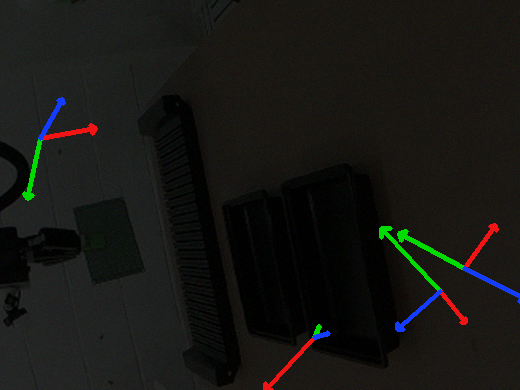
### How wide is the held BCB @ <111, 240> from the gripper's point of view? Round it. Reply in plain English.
3 inches, roughly.

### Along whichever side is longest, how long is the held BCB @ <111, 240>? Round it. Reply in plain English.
Roughly 5 inches at its longest.

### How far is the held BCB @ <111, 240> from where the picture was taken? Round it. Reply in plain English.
Roughly 32 inches.

